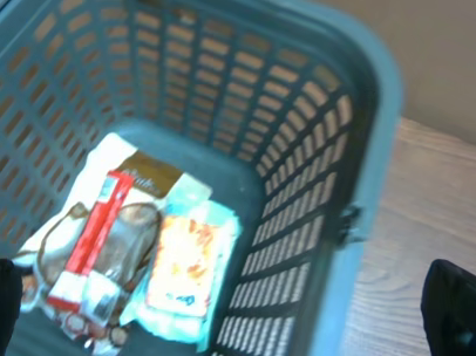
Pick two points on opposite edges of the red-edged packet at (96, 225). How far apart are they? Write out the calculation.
True size ≈ 16.0 cm
Edge pixels: (60, 310), (119, 172)
Apparent size = √((119 − 60)² + (310 − 172)²) = 150 px
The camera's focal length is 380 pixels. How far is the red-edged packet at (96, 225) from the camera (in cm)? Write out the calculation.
Depth = focal length × true size / apparent size = 380 × 16.0 / 150 = 40.5 cm
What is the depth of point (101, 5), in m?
0.35
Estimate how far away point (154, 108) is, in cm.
47.9
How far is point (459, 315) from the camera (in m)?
0.08
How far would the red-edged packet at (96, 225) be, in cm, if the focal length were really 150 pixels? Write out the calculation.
Depth = focal length × true size / apparent size = 150 × 16.0 / 150 = 16.0 cm
